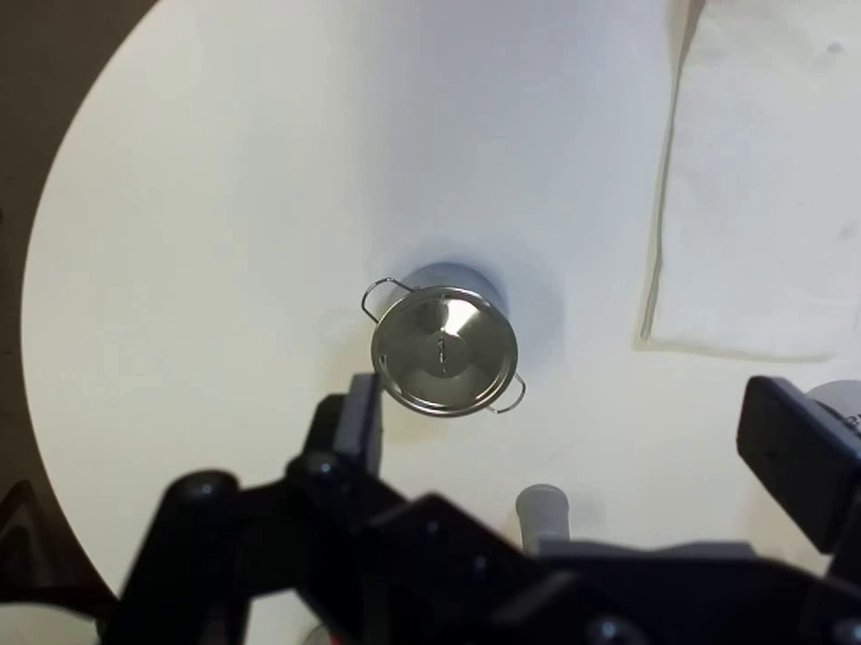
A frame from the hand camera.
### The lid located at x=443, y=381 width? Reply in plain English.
To grasp the lid located at x=443, y=381, the gripper must open about 9.7 centimeters.

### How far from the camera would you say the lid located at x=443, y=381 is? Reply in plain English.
In camera coordinates, the lid located at x=443, y=381 has a depth of 44.5 centimeters.

